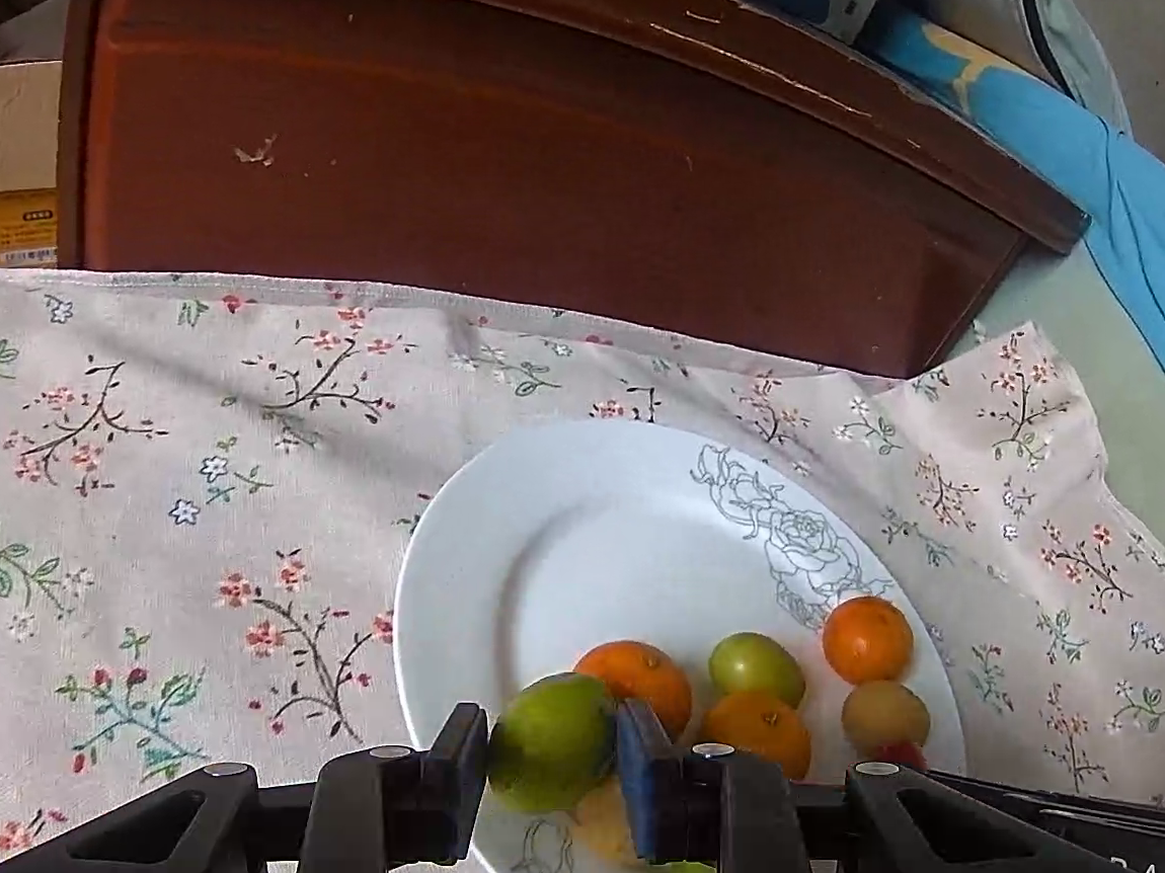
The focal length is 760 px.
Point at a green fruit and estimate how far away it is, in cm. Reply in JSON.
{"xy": [552, 740], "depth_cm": 15.1}
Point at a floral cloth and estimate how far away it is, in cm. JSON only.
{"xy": [51, 497], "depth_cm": 18.8}
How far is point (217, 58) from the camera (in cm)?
18.4
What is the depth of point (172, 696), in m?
0.17
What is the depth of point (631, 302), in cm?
31.8
